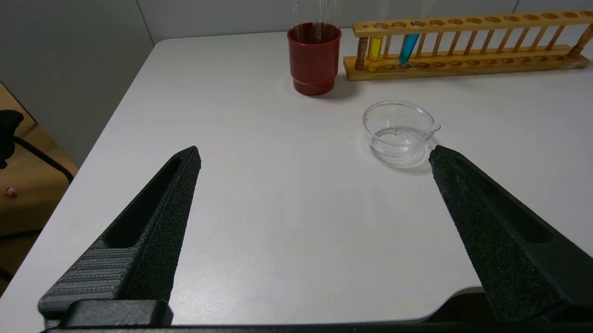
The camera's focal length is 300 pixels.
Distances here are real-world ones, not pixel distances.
pixel (63, 46) to pixel (85, 203) dist ... 56.0 cm
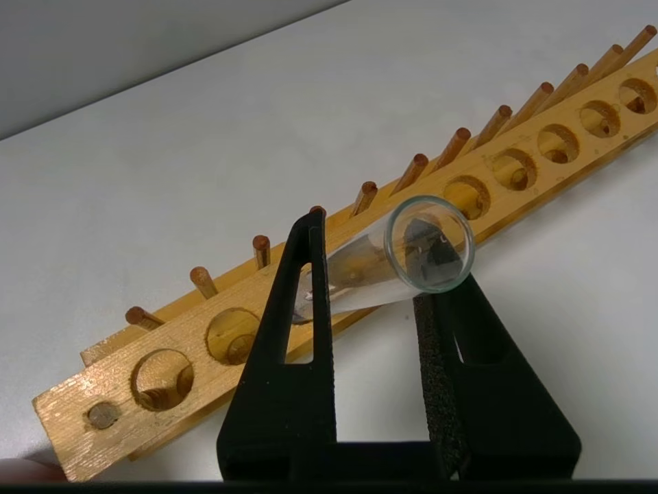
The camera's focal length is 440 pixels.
pixel (614, 359) to pixel (503, 82) dist ... 20.6 cm
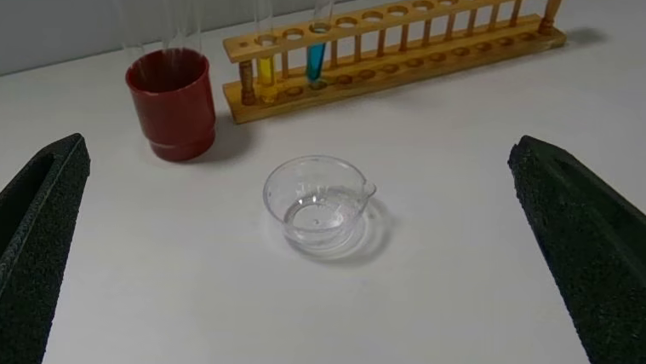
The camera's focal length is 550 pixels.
pixel (602, 14) to pixel (357, 330) dist ... 53.1 cm
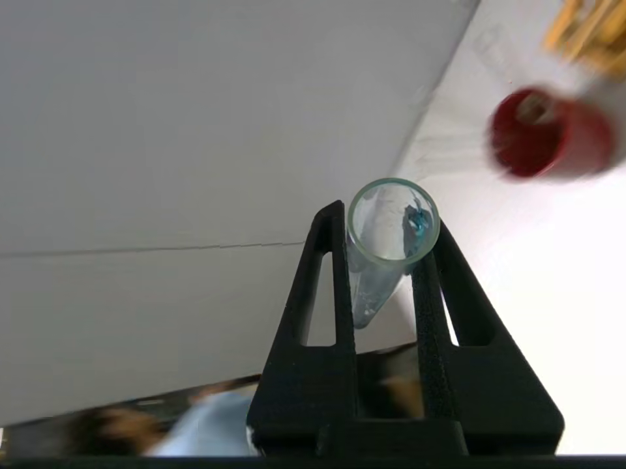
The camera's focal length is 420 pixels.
pixel (36, 159) to pixel (23, 279) dist ... 19.3 cm
